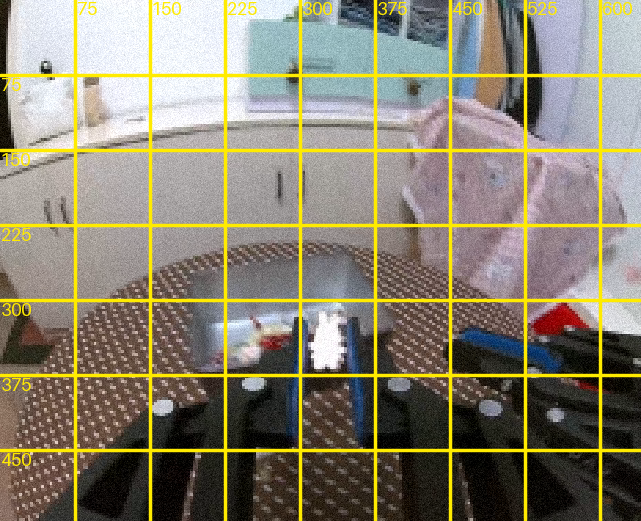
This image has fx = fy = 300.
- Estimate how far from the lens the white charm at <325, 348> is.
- 11.5 centimetres
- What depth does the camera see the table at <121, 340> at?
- 23.7 centimetres
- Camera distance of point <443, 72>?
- 84.7 centimetres
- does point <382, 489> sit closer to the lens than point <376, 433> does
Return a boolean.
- false
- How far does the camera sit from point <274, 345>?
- 24.8 centimetres
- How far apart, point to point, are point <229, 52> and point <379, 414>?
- 124.8 centimetres
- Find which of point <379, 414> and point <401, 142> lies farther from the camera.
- point <401, 142>
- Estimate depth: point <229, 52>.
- 91.6 centimetres
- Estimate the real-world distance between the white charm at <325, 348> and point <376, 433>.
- 5.3 centimetres
